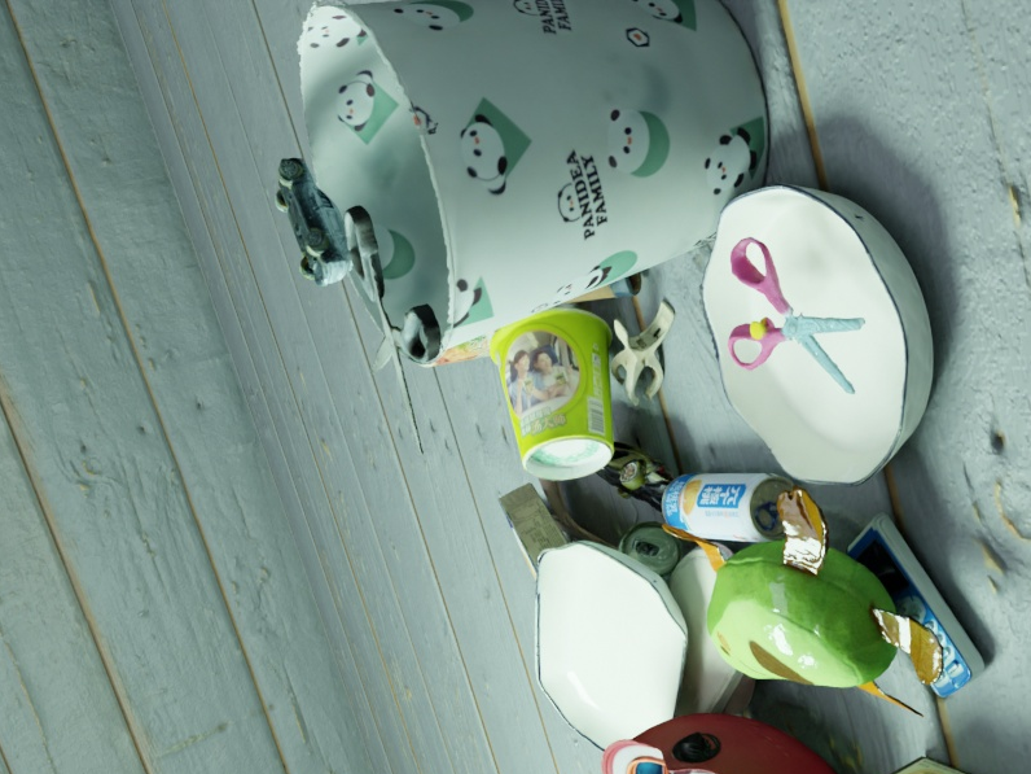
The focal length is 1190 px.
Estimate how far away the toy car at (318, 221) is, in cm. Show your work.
Edges: (289, 158), (336, 283)
Physical span parallel to the image plane ≈ 9.1 cm
Span in pixels = √((336 − 289)² + (283 − 158)²) = 134 px
Depth = focal length × physical span ÷ span in pixels = 1190 × 9.1 ÷ 134 = 80.8 cm
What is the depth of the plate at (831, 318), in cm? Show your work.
Edges: (818, 190), (818, 483)
Physical span parallel to the image plane ≈ 19.3 cm
Span in pixels = 483 − 190 = 293 px
Depth = focal length × physical span ÷ span in pixels = 1190 × 19.3 ÷ 293 = 78.4 cm
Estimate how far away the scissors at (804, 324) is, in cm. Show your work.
Edges: (739, 241), (853, 393)
Physical span parallel to the image plane ≈ 12.0 cm
Span in pixels = √((853 − 739)² + (393 − 241)²) = 190 px
Depth = focal length × physical span ÷ span in pixels = 1190 × 12.0 ÷ 190 = 75.2 cm
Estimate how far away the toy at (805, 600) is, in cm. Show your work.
Edges: (667, 527), (918, 713)
Physical span parallel to the image plane ≈ 21.8 cm
Span in pixels = √((918 − 667)² + (713 − 527)²) = 312 px
Depth = focal length × physical span ÷ span in pixels = 1190 × 21.8 ÷ 312 = 83.1 cm
